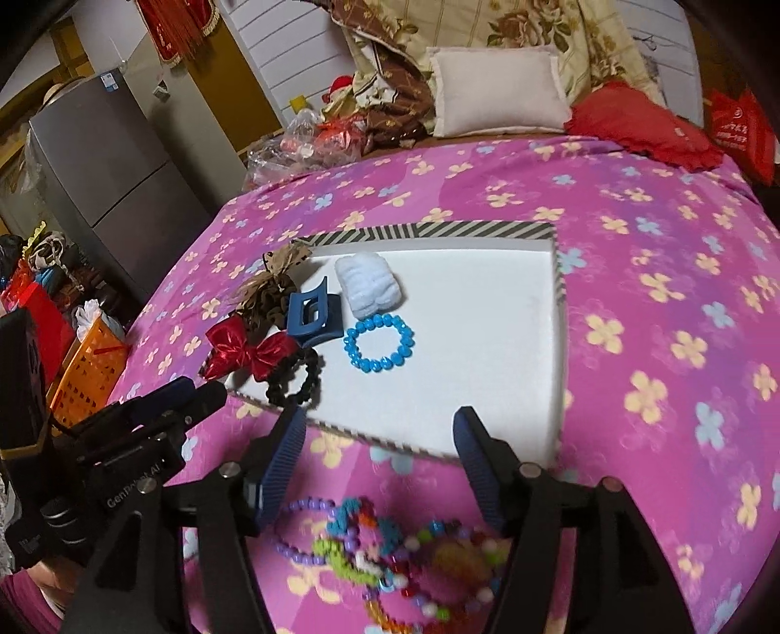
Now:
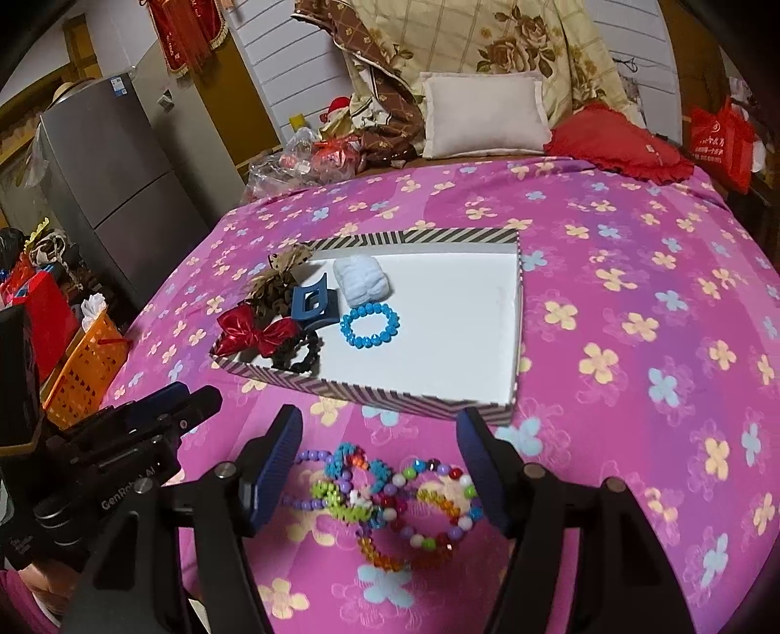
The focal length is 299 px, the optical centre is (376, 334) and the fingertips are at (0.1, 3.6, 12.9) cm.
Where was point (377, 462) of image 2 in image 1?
[387, 520]
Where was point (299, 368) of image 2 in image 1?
[295, 399]
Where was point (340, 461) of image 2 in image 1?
[343, 521]
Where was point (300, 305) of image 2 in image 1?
[297, 316]
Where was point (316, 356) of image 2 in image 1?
[316, 381]
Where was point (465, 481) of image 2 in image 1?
[488, 547]
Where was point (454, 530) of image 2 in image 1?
[472, 602]
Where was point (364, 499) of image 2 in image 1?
[372, 563]
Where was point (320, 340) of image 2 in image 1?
[320, 359]
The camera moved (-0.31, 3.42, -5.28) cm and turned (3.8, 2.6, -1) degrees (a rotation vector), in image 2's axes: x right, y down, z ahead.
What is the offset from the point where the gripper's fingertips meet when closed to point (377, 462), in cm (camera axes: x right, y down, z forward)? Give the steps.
Match in image 1: (387, 520)
Lens distortion: too large to triangulate
Depth ≈ 20.9 cm
Right of the camera ≈ 0.1 cm
Down from the camera ≈ 9.6 cm
From the fingertips = (right, down, depth) - fingertips = (0.1, 9.6, 20.9) - (0.1, 3.6, 12.9) = (0.0, 6.0, 8.0) cm
Would the fingertips close on that exact spot? no
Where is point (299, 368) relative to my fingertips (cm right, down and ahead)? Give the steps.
Match in image 1: (295, 399)
Lens distortion: small
Corrected for the turn = (295, 399) rotated by (-3.8, -2.6, 1) degrees = (277, 420)
Disparity in y = 420 - 368 = 52 px
Pixels from centre = 420 - 334 = 86 px
Depth = (focal length × move down - pixels from centre × move ahead) / disparity = (299 × 3.42 - 86 × (-5.28)) / 52 = (1022.58 - (-454.08)) / 52 = 1476.66 / 52 = 28.4 cm
Right of the camera ≈ -7.5 cm
Down from the camera ≈ 3.4 cm
From the fingertips = (right, down, depth) - fingertips = (-7.5, 3.4, 28.4) - (0.1, 3.6, 12.9) = (-7.6, -0.2, 15.5) cm
Would the fingertips close on that exact spot? no
